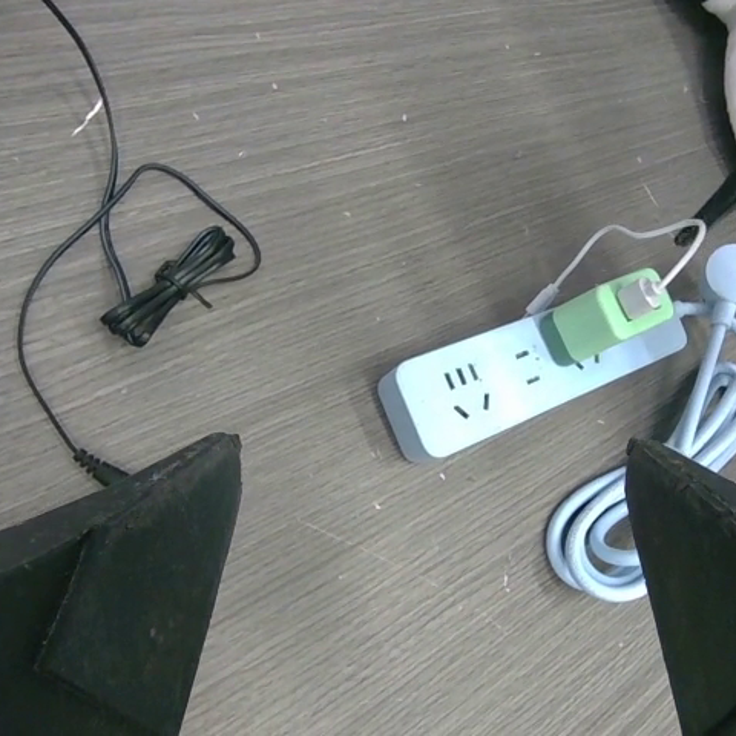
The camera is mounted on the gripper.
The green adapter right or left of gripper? Right.
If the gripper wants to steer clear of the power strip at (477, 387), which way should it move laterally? Left.
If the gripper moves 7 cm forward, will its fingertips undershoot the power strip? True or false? True.
